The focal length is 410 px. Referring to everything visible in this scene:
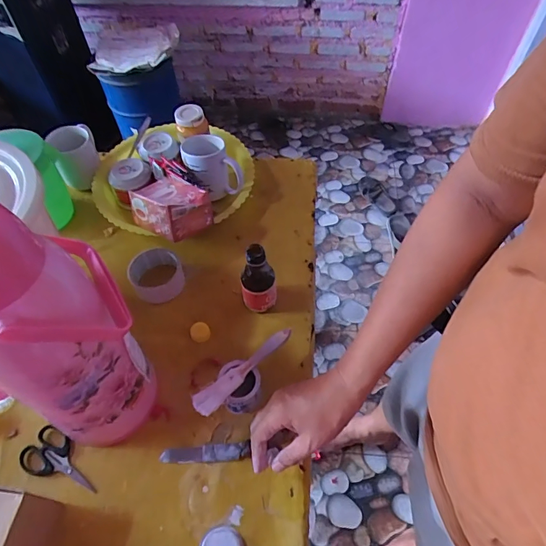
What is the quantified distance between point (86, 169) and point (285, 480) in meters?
0.689

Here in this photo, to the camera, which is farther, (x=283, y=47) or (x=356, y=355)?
(x=283, y=47)

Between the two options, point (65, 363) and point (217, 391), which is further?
point (217, 391)

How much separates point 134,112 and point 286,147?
68.8cm

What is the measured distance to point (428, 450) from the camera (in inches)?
19.71

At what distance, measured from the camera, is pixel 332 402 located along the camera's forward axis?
0.436 m

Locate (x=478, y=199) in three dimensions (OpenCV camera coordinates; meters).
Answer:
(0.188, -0.068, 0.380)

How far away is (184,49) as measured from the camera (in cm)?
184.2

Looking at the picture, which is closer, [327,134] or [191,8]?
[191,8]

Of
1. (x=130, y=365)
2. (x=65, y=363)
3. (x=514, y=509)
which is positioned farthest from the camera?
(x=130, y=365)

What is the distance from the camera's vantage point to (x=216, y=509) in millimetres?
516

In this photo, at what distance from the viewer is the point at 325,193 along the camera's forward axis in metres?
1.817

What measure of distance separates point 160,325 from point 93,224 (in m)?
0.304

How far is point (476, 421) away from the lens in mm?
316

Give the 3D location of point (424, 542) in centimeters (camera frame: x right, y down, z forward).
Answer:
(22.8, 40.6, 62.3)

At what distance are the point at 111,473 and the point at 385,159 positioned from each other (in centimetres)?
176.6

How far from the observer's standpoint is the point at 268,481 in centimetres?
53.1

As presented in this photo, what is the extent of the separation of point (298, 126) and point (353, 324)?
109.9cm

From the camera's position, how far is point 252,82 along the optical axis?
2.015 meters

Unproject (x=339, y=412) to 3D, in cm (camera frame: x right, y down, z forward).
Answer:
(7.0, 14.7, 43.5)

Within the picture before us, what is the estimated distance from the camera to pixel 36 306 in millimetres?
347

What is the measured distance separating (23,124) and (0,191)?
89.70 inches

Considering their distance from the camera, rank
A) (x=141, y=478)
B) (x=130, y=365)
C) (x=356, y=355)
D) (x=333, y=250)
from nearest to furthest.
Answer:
1. (x=356, y=355)
2. (x=130, y=365)
3. (x=141, y=478)
4. (x=333, y=250)
